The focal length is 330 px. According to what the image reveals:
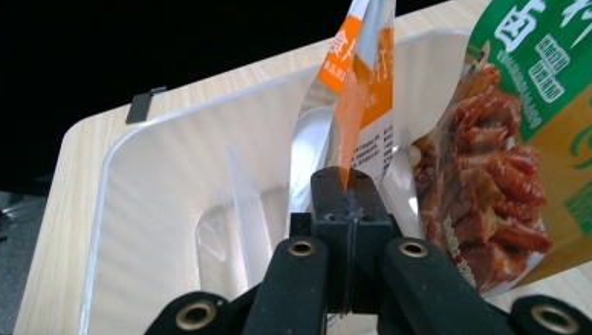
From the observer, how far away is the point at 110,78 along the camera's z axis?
852 mm

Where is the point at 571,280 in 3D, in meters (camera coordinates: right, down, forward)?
(0.163, 0.067, 0.191)

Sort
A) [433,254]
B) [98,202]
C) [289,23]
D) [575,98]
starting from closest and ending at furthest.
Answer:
[433,254], [575,98], [98,202], [289,23]

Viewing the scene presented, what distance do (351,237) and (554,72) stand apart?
11.7cm

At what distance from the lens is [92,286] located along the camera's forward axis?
0.476ft

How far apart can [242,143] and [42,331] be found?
7.64 inches

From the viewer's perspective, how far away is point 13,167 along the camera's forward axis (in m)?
1.005

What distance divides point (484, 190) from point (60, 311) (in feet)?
0.949

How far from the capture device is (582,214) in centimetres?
10.5

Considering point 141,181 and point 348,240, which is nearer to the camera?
point 348,240

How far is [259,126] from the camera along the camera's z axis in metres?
0.224

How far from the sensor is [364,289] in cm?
7.8

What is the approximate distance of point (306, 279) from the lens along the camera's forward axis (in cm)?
6.1

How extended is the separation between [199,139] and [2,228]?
1387mm

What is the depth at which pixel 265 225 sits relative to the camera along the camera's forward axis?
9.96 inches

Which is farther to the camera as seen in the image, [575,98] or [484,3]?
[484,3]

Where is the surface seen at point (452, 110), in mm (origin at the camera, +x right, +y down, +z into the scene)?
(96, -35, 203)
